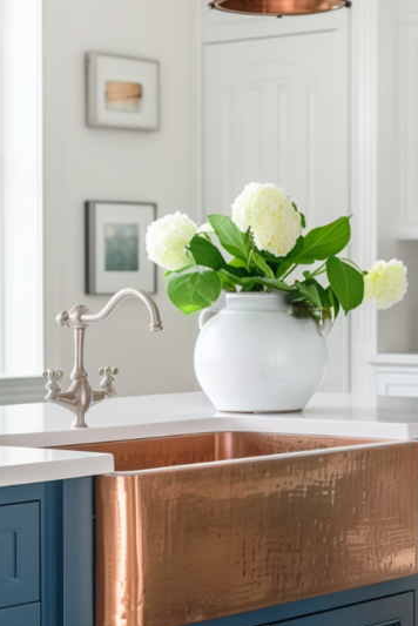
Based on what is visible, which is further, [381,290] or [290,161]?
[290,161]

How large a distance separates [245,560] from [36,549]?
434 millimetres

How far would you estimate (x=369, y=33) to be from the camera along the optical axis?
5635mm

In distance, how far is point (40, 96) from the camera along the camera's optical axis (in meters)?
5.47

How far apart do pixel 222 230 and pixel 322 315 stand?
30cm

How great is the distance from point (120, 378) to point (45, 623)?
143 inches

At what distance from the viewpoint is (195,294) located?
3066mm

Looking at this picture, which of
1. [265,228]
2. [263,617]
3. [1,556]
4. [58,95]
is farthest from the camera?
[58,95]

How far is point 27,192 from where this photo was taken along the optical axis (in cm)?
552

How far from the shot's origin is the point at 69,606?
7.18 ft

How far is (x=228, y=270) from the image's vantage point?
3.13m

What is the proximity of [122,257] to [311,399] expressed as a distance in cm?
243

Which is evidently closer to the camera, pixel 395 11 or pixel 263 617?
pixel 263 617

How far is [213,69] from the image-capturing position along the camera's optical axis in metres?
6.10

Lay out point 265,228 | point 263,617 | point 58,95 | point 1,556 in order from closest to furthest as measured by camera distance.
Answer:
1. point 1,556
2. point 263,617
3. point 265,228
4. point 58,95

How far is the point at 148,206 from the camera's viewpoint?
5937 millimetres

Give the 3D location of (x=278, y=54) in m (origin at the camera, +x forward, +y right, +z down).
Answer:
(5.91, 0.30, -1.09)

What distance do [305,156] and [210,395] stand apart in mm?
2900

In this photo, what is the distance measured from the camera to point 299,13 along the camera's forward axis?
3326 mm

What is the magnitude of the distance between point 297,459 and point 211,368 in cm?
60

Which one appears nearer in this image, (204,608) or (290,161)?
(204,608)

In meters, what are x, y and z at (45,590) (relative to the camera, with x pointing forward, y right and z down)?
(2.17, -0.26, 0.44)

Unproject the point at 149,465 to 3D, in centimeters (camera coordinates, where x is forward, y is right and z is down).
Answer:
(288, -12, 32)
